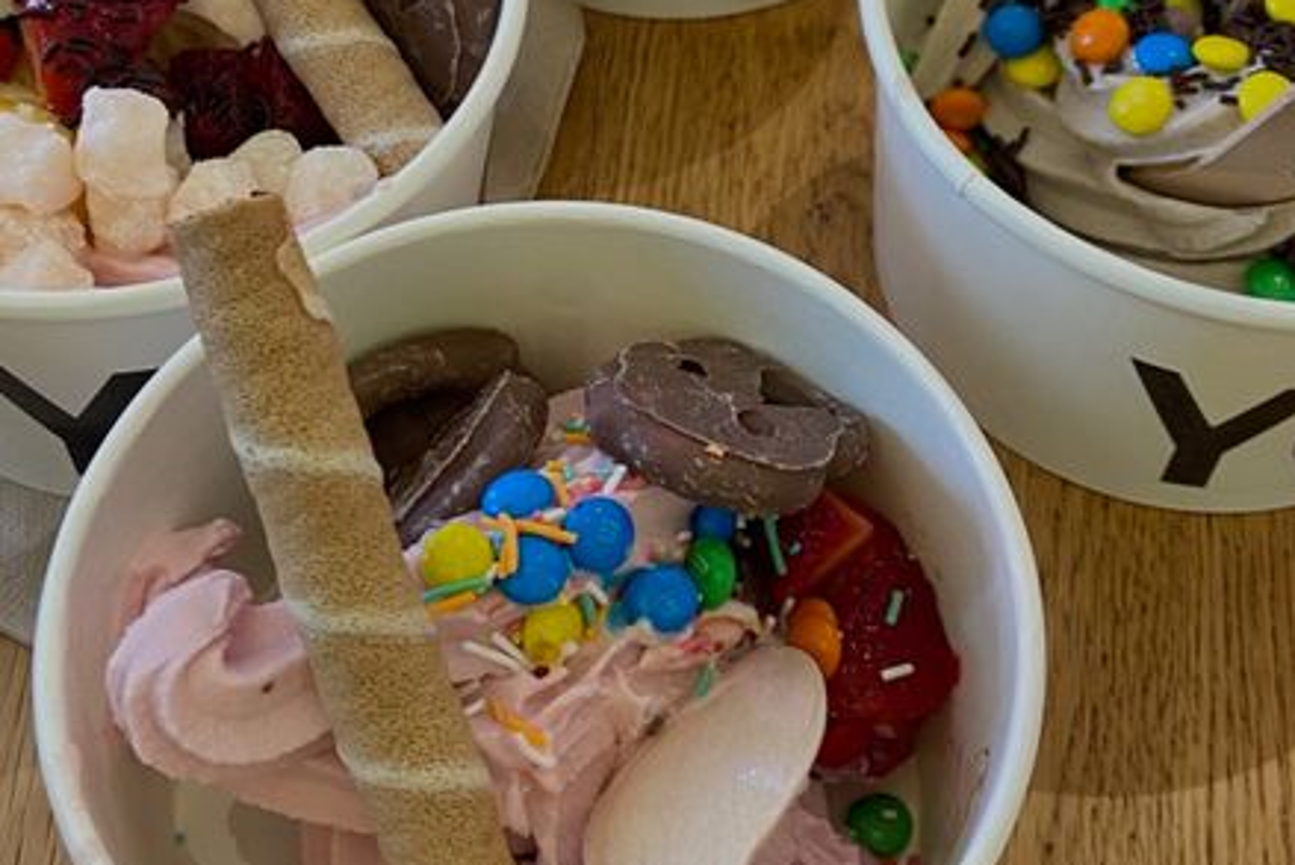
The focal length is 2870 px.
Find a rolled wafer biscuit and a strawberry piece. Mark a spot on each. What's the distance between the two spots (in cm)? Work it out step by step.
Rolled wafer biscuit: at (376, 648), depth ≈ 32.5 cm
Strawberry piece: at (889, 639), depth ≈ 35.7 cm
Gap across the image ≈ 6.1 cm
Depth gap = 35.7 − 32.5 = 3.2 cm
Straight-line distance = √(gap across the image² + depth gap²) = √(6.1² + 3.2²) = 6.9 cm
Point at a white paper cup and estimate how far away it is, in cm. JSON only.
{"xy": [246, 860], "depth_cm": 36.1}
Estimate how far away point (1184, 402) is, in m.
0.379
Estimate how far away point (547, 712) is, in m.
0.346
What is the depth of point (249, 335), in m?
0.318
